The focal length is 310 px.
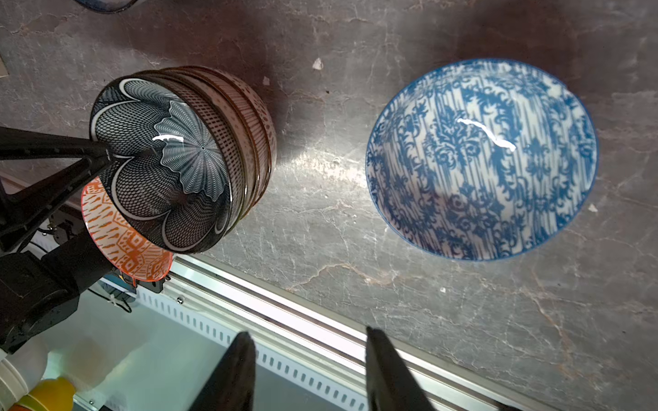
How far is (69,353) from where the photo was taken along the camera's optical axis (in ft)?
2.051

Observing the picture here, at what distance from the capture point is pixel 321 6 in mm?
213

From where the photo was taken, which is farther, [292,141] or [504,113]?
[292,141]

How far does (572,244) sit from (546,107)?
0.389ft

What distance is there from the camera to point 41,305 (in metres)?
0.308

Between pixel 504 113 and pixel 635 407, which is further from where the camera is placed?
pixel 635 407

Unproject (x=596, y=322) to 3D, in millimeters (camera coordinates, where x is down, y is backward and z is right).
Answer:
(84, -270, 210)

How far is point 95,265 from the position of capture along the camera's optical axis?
0.373 metres

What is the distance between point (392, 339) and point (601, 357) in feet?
0.552

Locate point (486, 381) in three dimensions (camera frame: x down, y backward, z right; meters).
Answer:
(0.160, -0.335, 0.154)

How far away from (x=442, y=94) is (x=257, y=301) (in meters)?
0.295

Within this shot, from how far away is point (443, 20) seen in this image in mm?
200

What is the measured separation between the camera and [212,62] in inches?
10.05

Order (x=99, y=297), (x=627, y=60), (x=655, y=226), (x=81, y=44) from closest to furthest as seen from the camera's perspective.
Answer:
(x=627, y=60)
(x=655, y=226)
(x=81, y=44)
(x=99, y=297)

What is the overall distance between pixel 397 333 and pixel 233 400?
0.289 meters

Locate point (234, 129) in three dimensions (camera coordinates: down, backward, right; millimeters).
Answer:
(-43, -179, -57)

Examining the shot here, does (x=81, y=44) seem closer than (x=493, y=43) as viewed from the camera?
No

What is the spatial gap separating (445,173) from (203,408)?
0.694 ft

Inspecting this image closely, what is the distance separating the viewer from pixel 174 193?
0.235 m

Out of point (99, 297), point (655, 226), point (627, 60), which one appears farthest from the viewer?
point (99, 297)

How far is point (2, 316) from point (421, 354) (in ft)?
1.368

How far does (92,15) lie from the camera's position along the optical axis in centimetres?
26.6

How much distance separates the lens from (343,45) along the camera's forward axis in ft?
0.728
